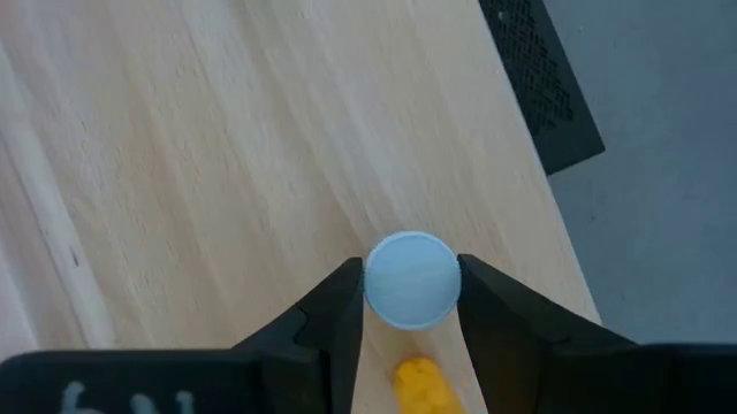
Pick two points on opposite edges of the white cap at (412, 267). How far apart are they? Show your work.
Physical span ≈ 2.6 cm
Opposite edges: (412, 231), (412, 329)
Apparent span = 329 - 231 = 98 px
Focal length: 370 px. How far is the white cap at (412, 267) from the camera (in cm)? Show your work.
Distance from the camera = focal length · physical span / apparent span = 370 · 2.6 / 98 = 9.8 cm
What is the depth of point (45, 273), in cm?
15.2
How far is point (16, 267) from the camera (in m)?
0.15
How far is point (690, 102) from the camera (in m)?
1.07
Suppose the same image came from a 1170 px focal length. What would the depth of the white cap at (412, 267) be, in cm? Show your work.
Distance from the camera = focal length · physical span / apparent span = 1170 · 2.6 / 98 = 31.0 cm
